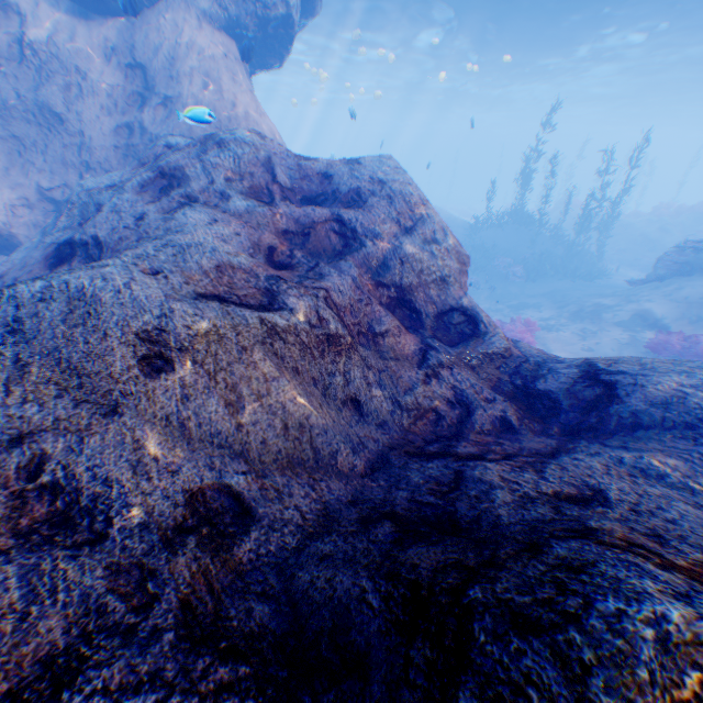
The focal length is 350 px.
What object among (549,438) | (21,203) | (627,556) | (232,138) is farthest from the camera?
(21,203)

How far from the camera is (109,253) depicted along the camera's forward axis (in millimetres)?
5000

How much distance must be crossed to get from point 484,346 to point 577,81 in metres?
40.2

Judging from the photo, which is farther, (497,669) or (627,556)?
(627,556)

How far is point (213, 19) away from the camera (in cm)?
965

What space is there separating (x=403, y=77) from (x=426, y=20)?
1565cm

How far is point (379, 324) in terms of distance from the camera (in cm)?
455

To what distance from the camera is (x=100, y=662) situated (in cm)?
133

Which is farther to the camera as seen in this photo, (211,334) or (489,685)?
(211,334)

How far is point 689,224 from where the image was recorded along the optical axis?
943 inches

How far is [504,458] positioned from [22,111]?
13.1m

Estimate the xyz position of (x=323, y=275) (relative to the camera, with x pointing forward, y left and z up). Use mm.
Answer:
(4680, 373, 1016)

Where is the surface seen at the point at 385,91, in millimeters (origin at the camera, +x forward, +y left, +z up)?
(41656, -3970, 30787)

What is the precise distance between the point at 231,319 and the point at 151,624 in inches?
82.7

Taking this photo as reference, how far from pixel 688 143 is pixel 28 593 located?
10903 cm

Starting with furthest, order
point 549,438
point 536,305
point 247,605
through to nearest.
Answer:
1. point 536,305
2. point 549,438
3. point 247,605

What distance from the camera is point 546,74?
29.7 meters

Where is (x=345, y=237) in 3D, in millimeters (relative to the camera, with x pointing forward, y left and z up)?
(5461, 94, 1766)

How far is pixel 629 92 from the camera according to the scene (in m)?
34.1

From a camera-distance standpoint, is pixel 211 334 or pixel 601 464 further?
pixel 601 464

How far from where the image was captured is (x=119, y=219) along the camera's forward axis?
5.28 meters

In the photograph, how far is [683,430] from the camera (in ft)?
11.7

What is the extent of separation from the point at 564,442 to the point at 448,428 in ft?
3.85
